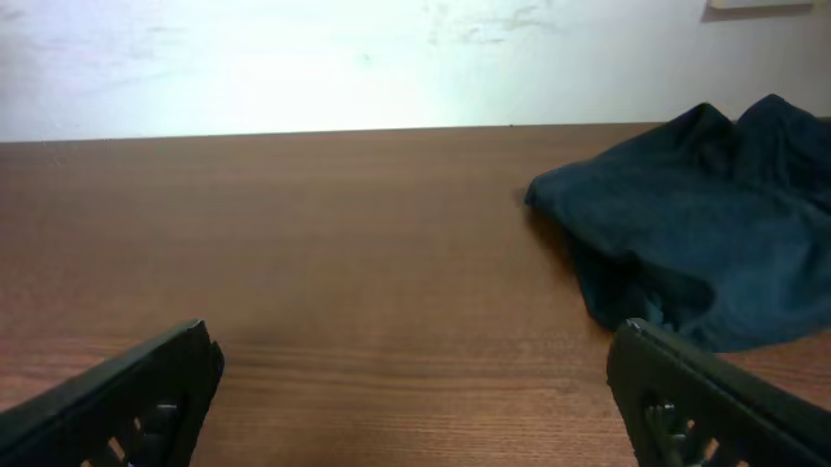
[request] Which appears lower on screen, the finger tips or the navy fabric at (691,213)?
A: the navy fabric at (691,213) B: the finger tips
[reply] B
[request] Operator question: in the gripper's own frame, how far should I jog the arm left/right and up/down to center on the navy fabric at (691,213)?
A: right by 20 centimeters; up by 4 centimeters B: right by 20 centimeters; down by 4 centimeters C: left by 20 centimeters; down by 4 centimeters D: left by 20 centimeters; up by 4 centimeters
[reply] B
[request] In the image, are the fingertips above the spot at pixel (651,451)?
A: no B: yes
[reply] B
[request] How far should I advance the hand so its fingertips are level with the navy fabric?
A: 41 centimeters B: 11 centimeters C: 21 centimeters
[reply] C
